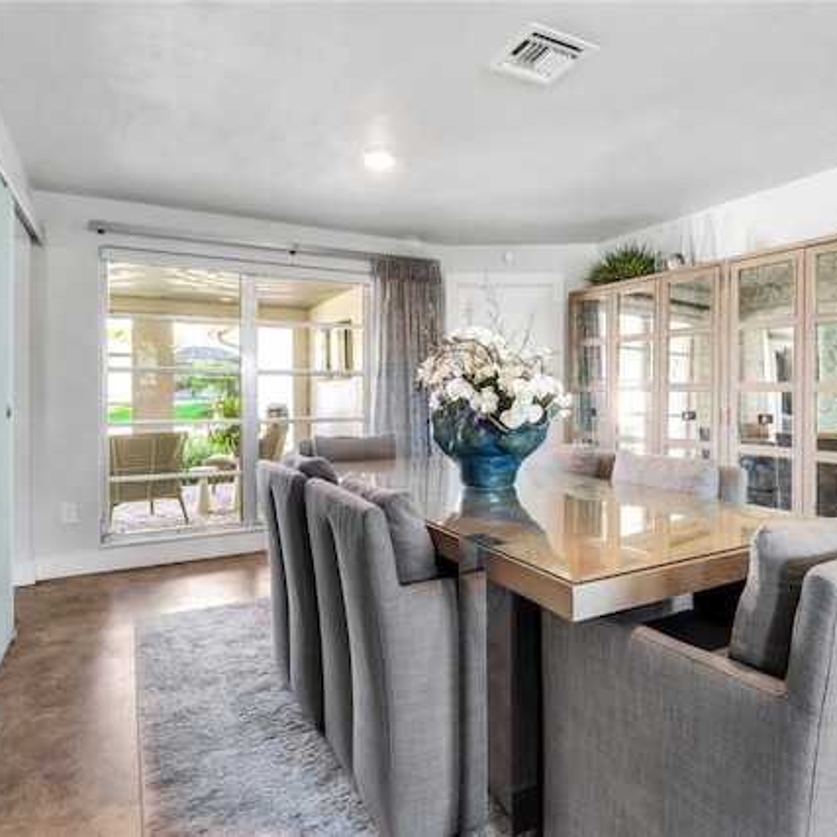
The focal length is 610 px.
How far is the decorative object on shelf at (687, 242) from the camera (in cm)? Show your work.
Opposite edges: (683, 219), (690, 265)
Physical size ~ 33.6 cm
Size in pixels = sqrt((690 - 683)**2 + (265 - 219)**2) = 47 px
Depth = focal length * physical size / size in pixels = 610 * 33.6 / 47 = 436.1 cm
